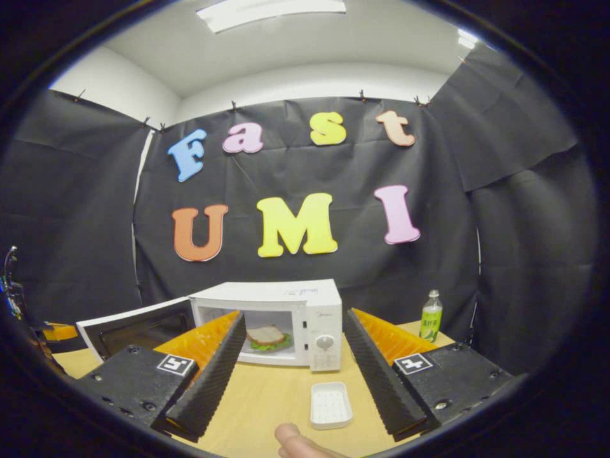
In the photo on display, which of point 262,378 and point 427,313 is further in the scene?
point 427,313

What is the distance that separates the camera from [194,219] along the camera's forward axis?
0.881m

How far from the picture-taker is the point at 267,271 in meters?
0.876

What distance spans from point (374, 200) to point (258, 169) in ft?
1.907

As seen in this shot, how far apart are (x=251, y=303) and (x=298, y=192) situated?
0.631 meters

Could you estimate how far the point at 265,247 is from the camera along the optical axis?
0.897m

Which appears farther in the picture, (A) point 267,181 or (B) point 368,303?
(A) point 267,181

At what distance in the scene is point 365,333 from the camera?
0.352 feet

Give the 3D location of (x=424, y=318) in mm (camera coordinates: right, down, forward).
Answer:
(374, 305, 483)

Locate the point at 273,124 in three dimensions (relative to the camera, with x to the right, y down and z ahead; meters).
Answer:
(-0.163, -0.660, 0.974)

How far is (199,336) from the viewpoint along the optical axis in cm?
9.5

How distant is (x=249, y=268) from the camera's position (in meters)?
0.879

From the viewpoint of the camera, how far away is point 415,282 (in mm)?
780

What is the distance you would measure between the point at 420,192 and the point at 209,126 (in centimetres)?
122.4

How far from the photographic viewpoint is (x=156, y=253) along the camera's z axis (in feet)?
2.660

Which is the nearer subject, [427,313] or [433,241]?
[427,313]

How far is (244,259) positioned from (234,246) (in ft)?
0.271

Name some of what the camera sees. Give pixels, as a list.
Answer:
- white box-shaped microwave oven (286,321)
